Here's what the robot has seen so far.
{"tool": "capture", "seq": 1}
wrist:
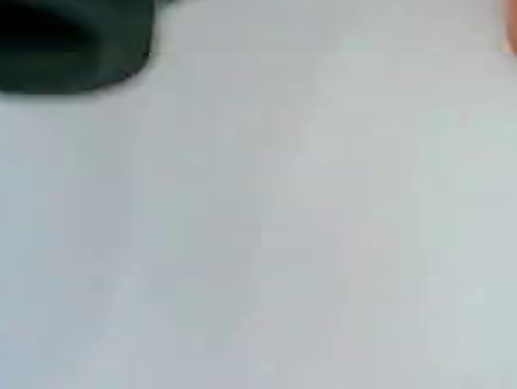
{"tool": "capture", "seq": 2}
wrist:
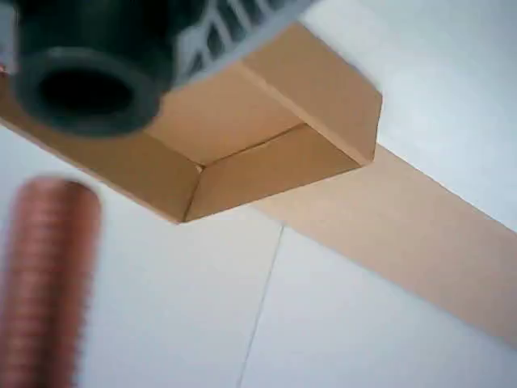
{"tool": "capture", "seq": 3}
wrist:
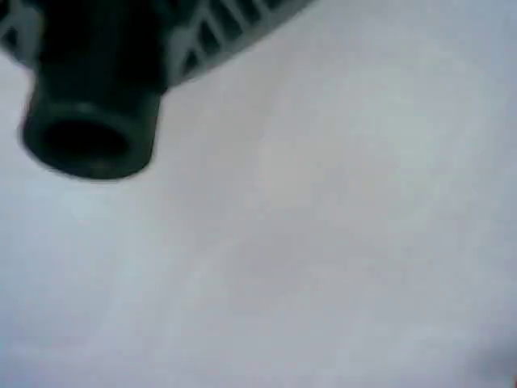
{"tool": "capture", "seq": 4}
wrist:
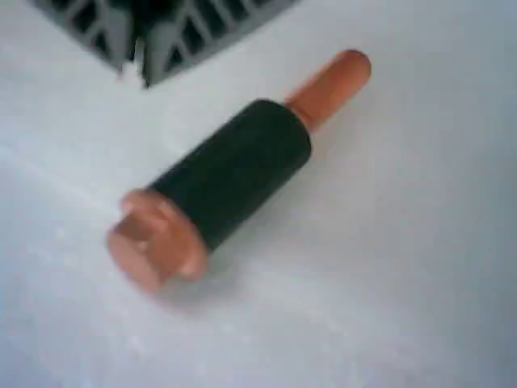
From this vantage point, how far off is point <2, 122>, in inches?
7 in

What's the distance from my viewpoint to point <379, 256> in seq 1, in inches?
11 in

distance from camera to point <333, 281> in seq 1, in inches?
11 in

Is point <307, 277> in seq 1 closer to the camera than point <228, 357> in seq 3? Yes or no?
No

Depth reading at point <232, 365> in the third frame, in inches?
7 in

